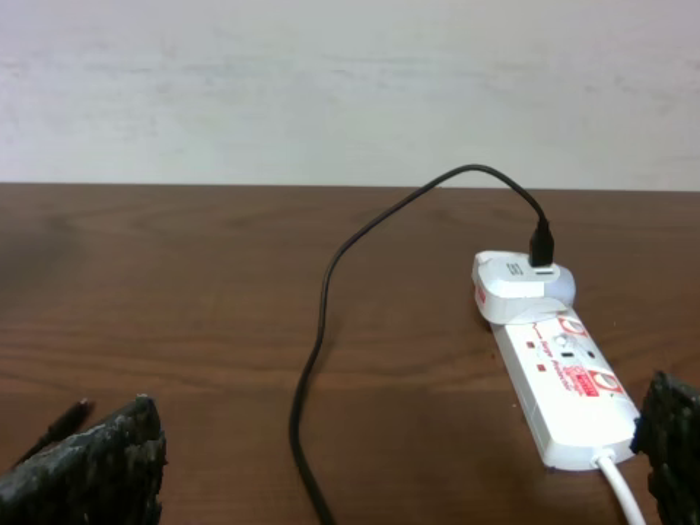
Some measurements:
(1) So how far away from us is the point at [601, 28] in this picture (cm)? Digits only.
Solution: 50.7
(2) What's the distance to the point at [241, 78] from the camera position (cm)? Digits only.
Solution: 55.4
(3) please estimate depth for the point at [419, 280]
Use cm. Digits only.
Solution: 43.0
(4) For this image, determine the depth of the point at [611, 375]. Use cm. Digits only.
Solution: 29.2
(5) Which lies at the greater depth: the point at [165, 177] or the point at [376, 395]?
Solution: point at [165, 177]
